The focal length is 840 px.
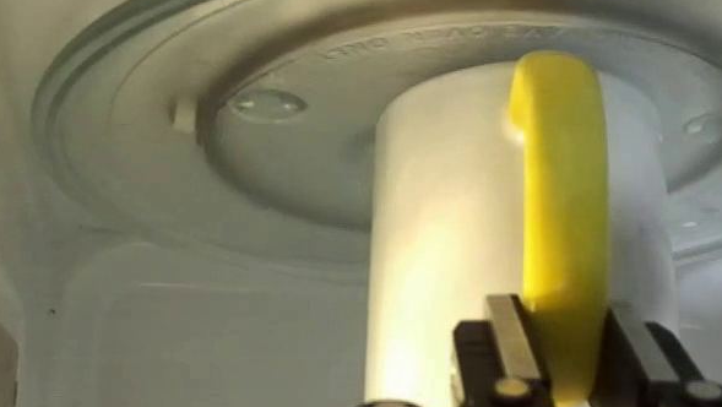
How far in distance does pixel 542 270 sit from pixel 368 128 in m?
0.105

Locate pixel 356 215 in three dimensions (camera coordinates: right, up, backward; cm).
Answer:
(-0.2, -0.5, -32.5)

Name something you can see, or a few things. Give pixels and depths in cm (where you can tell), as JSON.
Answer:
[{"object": "yellow handle", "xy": [562, 201], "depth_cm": 15.9}, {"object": "round glass turntable", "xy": [135, 103]}, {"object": "mug", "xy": [443, 240], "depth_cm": 18.8}]

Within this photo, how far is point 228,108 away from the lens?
24.5 cm

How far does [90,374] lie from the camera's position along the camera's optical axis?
1.204 feet

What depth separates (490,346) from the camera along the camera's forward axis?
148 millimetres

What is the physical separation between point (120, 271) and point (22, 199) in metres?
0.108

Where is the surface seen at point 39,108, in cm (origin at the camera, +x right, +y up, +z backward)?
(-8.3, 2.4, -22.3)

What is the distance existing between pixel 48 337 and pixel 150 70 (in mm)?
168

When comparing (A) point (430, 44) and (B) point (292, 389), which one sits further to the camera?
(B) point (292, 389)

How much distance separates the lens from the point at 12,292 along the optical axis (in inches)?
10.36

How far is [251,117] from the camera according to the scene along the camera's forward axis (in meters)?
0.249

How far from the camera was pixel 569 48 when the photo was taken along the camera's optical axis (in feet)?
0.683

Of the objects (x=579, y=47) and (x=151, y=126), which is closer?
(x=579, y=47)

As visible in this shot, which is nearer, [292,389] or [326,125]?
[326,125]

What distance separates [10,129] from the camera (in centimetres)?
23.7

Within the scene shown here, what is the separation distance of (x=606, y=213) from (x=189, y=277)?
261 millimetres

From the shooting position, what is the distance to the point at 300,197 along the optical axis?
30.8 cm
